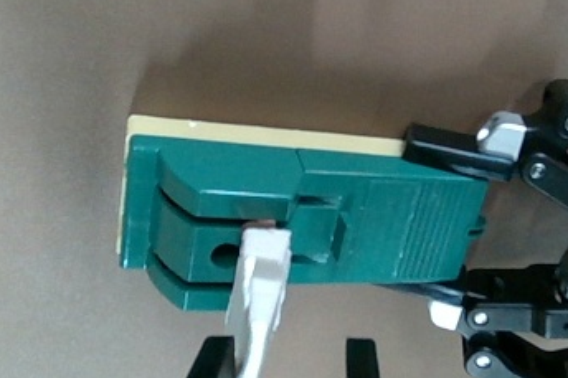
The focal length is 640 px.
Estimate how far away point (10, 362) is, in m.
0.232
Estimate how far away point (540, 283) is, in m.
0.239
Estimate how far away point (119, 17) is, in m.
0.191
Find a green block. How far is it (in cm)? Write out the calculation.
Pixel: (372, 218)
Edge pixels: (122, 218), (468, 247)
Size in the image = √((468 − 122)² + (247 − 218)²) = 347 px
Actual size ≈ 11.7 cm
Depth = focal length × actual size / size in the image = 640 × 11.7 / 347 = 21.6 cm
